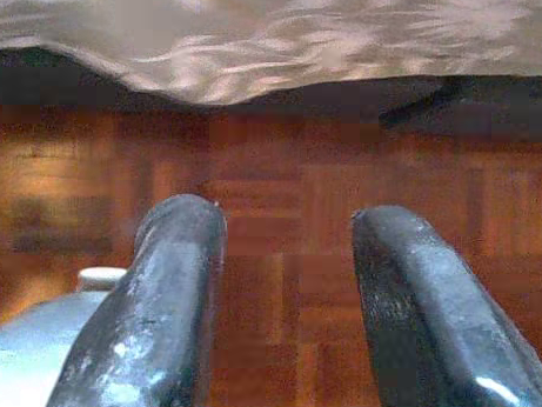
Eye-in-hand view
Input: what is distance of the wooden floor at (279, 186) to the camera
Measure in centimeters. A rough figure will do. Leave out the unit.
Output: 72
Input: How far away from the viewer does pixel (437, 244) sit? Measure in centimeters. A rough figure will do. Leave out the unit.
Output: 7
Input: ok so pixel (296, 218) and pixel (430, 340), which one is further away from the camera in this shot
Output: pixel (296, 218)
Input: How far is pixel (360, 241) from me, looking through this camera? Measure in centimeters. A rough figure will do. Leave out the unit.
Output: 9
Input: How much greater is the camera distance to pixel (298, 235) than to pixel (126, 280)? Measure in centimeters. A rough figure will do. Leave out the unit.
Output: 66
